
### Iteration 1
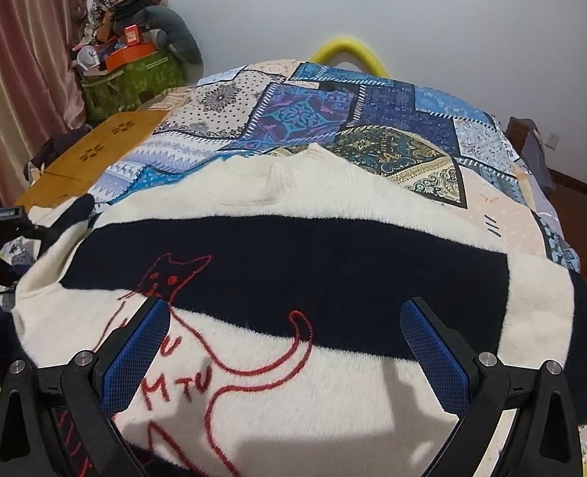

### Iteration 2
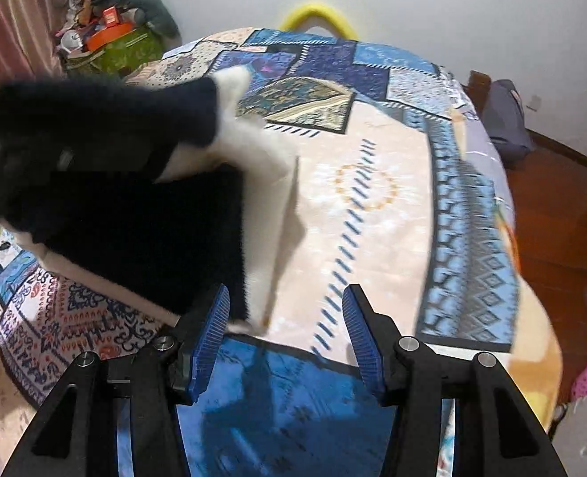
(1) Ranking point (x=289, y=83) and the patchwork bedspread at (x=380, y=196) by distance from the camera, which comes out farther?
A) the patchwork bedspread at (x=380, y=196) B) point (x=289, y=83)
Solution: B
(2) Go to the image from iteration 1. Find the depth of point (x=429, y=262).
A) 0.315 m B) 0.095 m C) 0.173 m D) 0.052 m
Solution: C
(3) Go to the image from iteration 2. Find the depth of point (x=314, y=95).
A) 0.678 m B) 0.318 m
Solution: B
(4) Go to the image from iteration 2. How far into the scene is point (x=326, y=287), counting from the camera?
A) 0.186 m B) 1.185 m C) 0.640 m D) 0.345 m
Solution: A
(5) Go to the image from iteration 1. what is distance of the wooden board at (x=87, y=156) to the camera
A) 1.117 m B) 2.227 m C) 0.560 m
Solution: C
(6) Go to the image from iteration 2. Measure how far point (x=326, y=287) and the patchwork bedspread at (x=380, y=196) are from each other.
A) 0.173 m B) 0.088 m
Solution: B
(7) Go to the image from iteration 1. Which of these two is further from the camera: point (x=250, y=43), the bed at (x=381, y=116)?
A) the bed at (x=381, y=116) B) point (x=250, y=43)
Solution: B
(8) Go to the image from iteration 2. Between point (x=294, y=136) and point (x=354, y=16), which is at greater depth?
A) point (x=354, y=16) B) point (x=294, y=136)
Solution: A
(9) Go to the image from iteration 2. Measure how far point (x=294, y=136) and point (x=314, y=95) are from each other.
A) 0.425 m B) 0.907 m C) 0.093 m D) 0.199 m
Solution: C
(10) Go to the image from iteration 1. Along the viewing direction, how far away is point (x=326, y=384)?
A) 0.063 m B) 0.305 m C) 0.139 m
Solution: C
